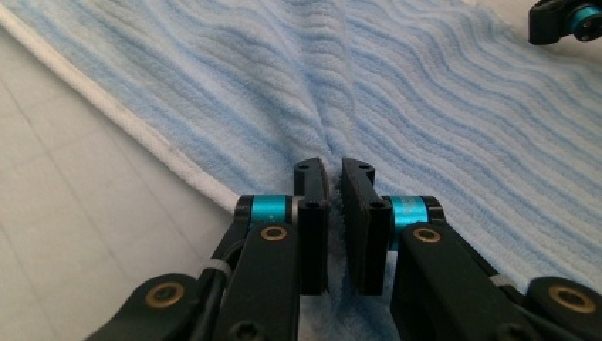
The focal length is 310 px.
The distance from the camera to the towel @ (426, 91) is 170 millimeters.
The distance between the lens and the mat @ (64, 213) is 98 millimeters.
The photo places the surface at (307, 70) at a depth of 150 millimeters.
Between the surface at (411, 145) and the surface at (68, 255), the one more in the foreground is the surface at (68, 255).
